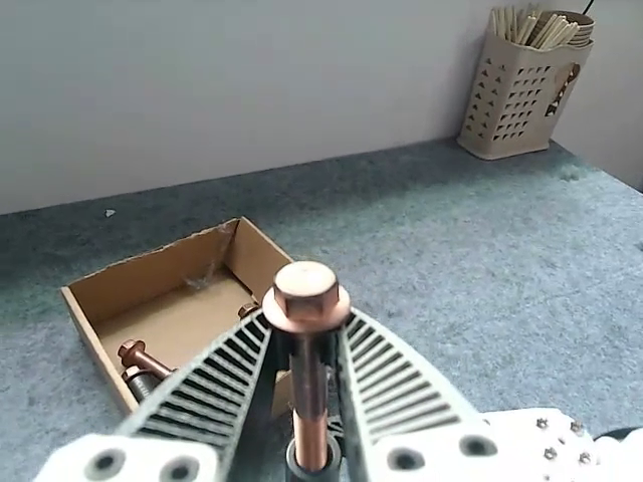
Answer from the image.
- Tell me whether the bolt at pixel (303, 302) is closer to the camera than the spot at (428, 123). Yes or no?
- yes
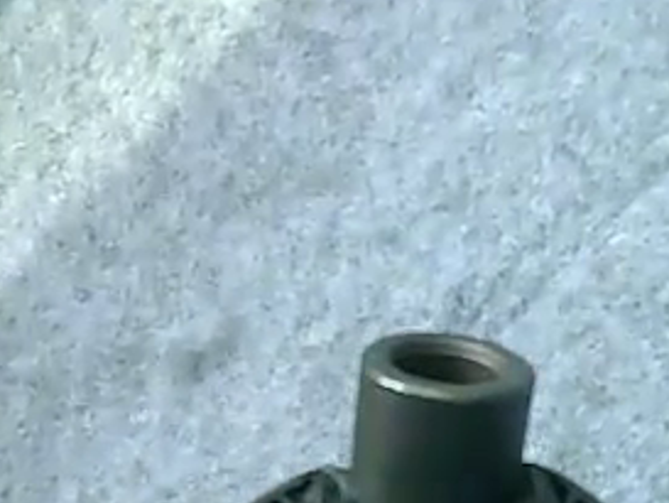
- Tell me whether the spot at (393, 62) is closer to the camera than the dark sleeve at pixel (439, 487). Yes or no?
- no
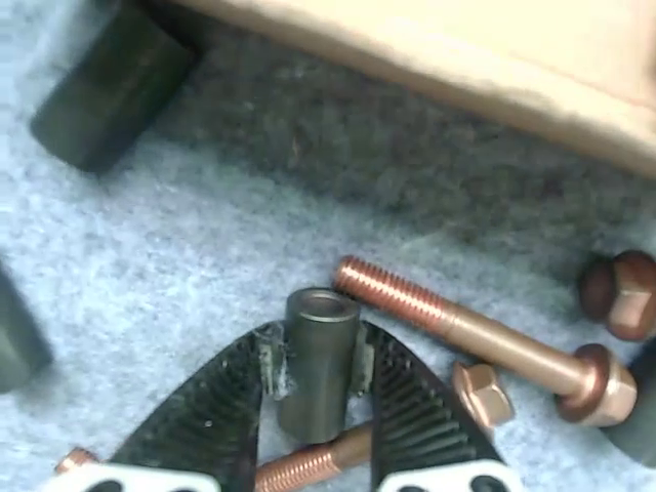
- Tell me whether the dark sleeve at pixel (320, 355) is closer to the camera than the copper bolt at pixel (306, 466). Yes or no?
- yes
